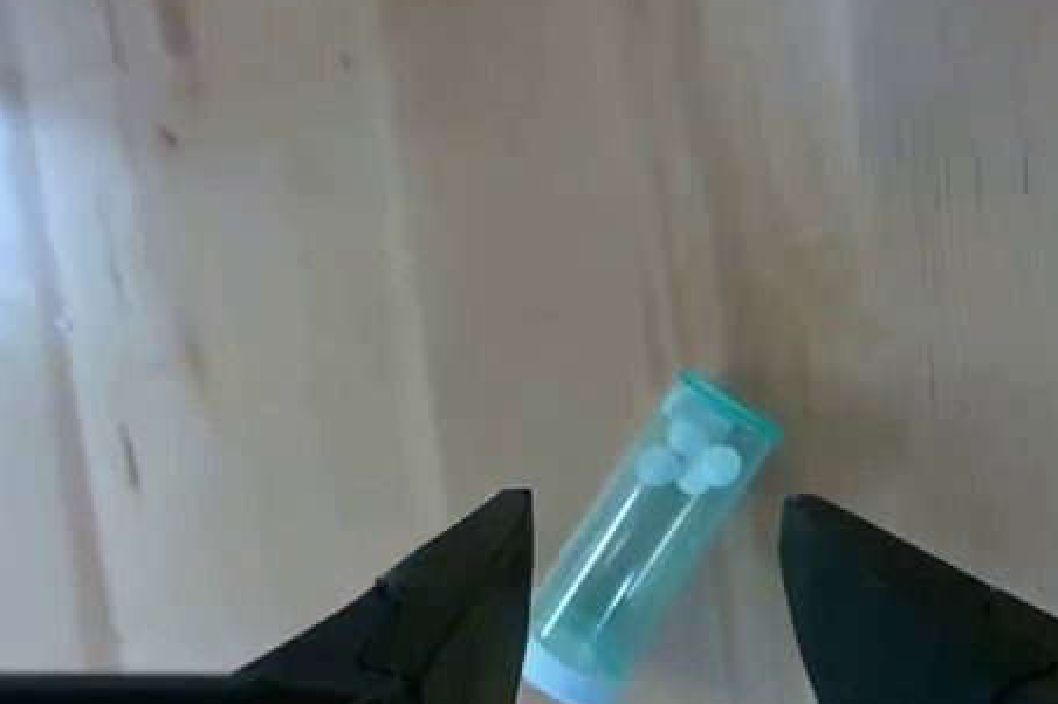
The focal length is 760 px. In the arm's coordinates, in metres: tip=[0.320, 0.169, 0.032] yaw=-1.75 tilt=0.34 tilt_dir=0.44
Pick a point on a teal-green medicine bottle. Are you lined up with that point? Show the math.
Teal-green medicine bottle: at (703, 445)
Where the gripper would land: (692, 487)
Error right in the picture ≈ 0.002 m
Error up in the picture ≈ 0.007 m
Picture right, in the arm's axes = (cos(yaw), sin(yaw)) = (cos(-1.75), sin(-1.75)) = (-0.178, -0.984)
Picture up, in the arm's axes = (-sin(yaw), cos(yaw)) = (0.984, -0.178)
Move = error right × picture right + error up × picture up = 0.002 × (-0.178, -0.984) + 0.007 × (0.984, -0.178) = (0.007, -0.003) m
New position = tip + move = (0.320, 0.169) + (0.007, -0.003) = (0.327, 0.166) m
Distance to move = √(0.007² + (-0.003)²) = 0.008 m
Lined up (within 0.02 m)? 0.008 < 0.02, so yes
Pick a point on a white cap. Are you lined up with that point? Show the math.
White cap: at (584, 691)
Where the gripper would land: (692, 487)
Error right in the picture ≈ -0.019 m
Error up in the picture ≈ -0.039 m
Picture right, in the arm's axes = (cos(yaw), sin(yaw)) = (cos(-1.75), sin(-1.75)) = (-0.178, -0.984)
Picture up, in the arm's axes = (-sin(yaw), cos(yaw)) = (0.984, -0.178)
Move = error right × picture right + error up × picture up = -0.019 × (-0.178, -0.984) + (-0.039) × (0.984, -0.178) = (-0.035, 0.026) m
New position = tip + move = (0.320, 0.169) + (-0.035, 0.026) = (0.285, 0.195) m
Distance to move = √((-0.035)² + 0.026²) = 0.044 m
Lined up (within 0.02 m)? 0.044 ≥ 0.02, so no
